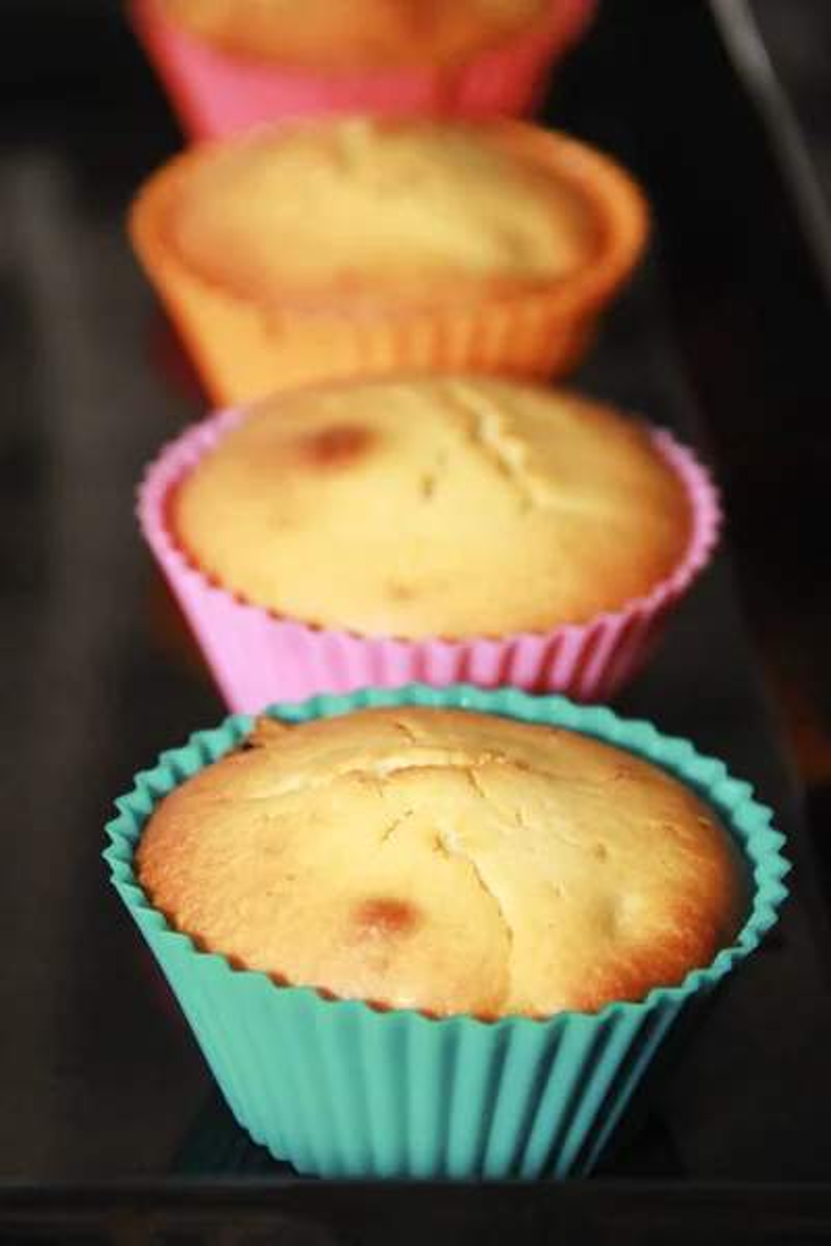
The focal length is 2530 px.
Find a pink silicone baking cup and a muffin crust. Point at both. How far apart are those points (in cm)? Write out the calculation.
Pink silicone baking cup: at (387, 661), depth ≈ 29.8 cm
Muffin crust: at (445, 862), depth ≈ 25.1 cm
Offset in the image plane ≈ 2.0 cm
Depth offset = 29.8 − 25.1 = 4.7 cm
Distance = √(offset in the image plane² + depth offset²) = √(2.0² + 4.7²) = 5.1 cm
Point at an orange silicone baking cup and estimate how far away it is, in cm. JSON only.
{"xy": [397, 333], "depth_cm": 34.8}
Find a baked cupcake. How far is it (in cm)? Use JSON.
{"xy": [443, 921], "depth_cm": 24.7}
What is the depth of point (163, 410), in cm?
40.0
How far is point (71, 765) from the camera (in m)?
0.323
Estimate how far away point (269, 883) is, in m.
0.250
